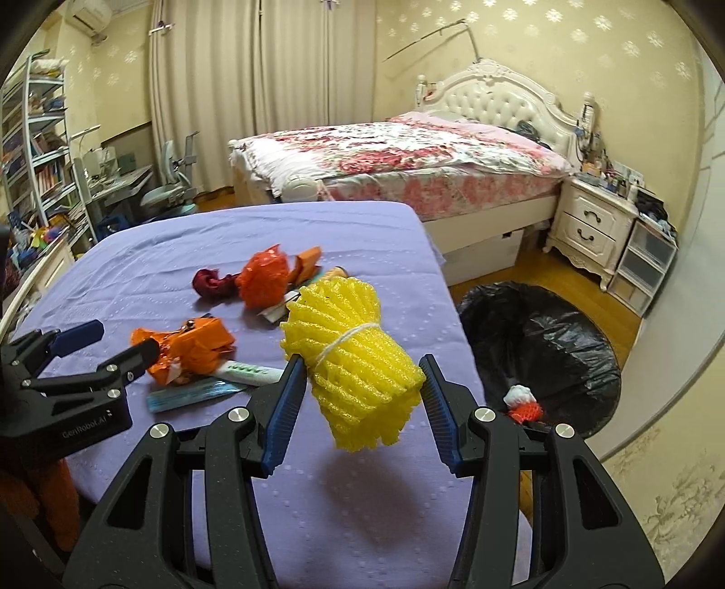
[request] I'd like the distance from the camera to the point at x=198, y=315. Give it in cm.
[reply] About 25.3 cm.
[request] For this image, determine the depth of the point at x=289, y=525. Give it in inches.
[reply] About 4.5 in.
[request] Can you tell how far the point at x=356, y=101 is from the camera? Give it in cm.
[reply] About 268.6 cm.
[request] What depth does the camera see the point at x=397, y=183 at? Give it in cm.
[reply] About 78.8 cm.
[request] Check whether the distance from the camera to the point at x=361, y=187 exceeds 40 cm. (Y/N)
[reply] Y.
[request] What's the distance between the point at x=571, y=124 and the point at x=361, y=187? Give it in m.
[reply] About 1.806 m.
